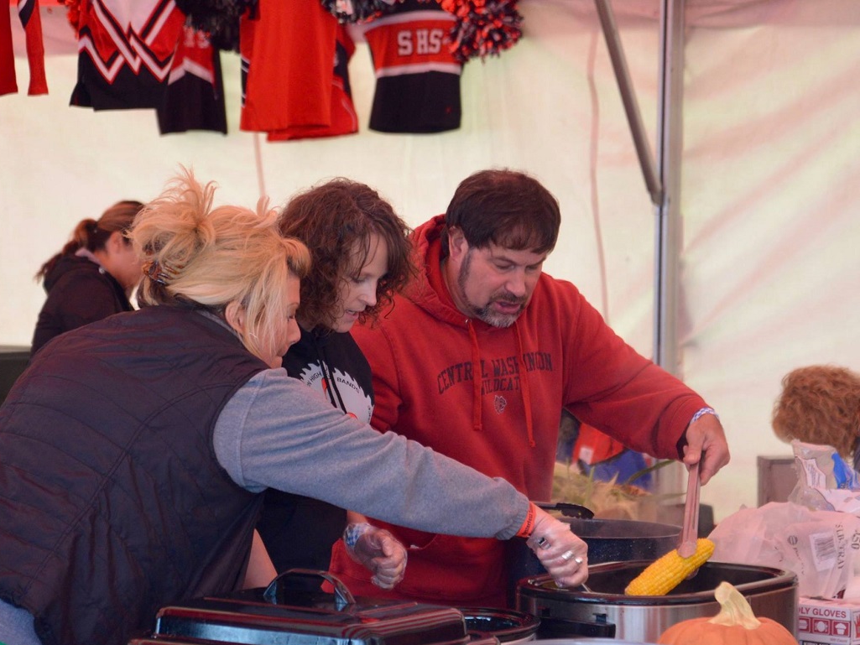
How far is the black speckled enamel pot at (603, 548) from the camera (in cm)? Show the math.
Edges: (506, 560), (680, 527)
Physical span ≈ 31.6 cm
Span in the image = √((680 - 506)² + (560 - 527)²) = 177 px
Focal length ≈ 2330 px
Depth = focal length × physical span / span in the image = 2330 × 31.6 / 177 = 416.0 cm
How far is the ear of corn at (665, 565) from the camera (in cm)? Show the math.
Edges: (632, 596), (708, 538)
Physical span ≈ 15.0 cm
Span in the image = √((708 - 632)² + (596 - 538)²) = 96 px
Depth = focal length × physical span / span in the image = 2330 × 15.0 / 96 = 364.1 cm
